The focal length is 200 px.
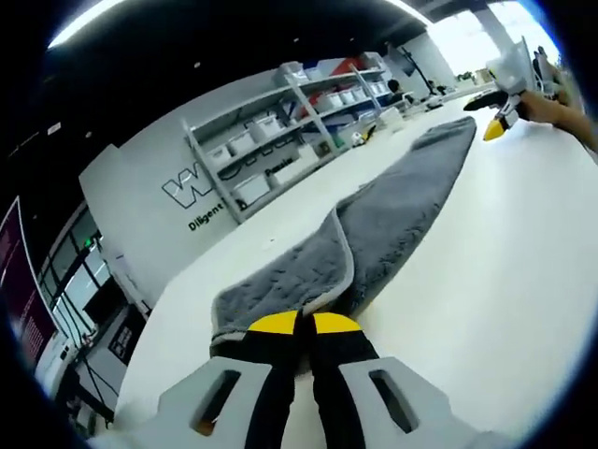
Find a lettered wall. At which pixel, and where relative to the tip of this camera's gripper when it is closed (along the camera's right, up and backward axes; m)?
(187, 192), offset (-1.497, 0.452, -2.125)

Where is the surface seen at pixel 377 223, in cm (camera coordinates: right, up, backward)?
(8.9, 0.0, -22.4)

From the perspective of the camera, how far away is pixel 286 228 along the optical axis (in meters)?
0.446

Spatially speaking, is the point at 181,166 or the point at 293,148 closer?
the point at 181,166

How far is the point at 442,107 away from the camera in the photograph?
966 mm

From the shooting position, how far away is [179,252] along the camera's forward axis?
85.94 inches

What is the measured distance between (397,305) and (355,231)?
0.414 feet

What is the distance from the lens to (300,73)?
232.5 cm

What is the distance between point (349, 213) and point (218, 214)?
2471mm

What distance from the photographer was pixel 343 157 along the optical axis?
3.387 feet

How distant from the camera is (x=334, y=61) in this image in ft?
10.975

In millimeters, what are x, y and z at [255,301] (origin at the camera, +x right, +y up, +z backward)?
(-50, -83, -195)

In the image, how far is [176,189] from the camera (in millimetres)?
2173

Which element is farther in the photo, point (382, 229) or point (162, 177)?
point (162, 177)

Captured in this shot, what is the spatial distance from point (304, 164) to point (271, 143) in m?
0.660

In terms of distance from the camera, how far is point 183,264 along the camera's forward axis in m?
2.196

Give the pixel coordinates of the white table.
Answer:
(505, 281)

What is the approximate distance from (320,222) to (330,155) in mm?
2329
